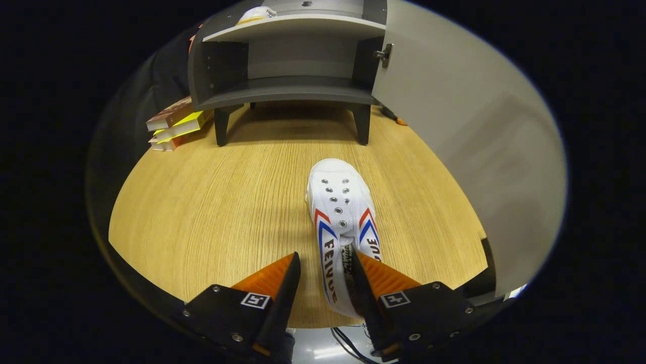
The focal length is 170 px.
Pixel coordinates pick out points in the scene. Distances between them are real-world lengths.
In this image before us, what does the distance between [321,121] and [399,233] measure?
0.34m

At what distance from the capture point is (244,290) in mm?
80

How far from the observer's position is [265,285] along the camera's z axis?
9.0 centimetres

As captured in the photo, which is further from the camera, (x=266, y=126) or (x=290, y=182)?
(x=266, y=126)

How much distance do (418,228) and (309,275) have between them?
0.536 feet

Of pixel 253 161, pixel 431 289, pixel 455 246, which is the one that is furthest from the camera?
pixel 253 161

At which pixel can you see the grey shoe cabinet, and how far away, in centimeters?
(292, 91), 23.6 centimeters

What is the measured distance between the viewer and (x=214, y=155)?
0.892 ft

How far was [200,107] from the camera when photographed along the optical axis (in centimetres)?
19.6

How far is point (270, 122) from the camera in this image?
36.9 centimetres

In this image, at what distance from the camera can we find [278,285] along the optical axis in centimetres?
9.3

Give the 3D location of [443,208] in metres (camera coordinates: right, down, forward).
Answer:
(0.200, 0.038, 0.234)

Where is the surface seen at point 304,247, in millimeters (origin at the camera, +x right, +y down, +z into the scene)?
(-27, 78, 178)

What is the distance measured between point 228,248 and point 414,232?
24.5cm

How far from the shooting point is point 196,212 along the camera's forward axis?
0.617ft

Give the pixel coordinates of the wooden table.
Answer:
(212, 212)

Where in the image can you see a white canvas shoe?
(339, 201)

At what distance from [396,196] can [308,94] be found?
0.24 metres

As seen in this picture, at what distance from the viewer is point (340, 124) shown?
0.38 metres

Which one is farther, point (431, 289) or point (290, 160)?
point (290, 160)
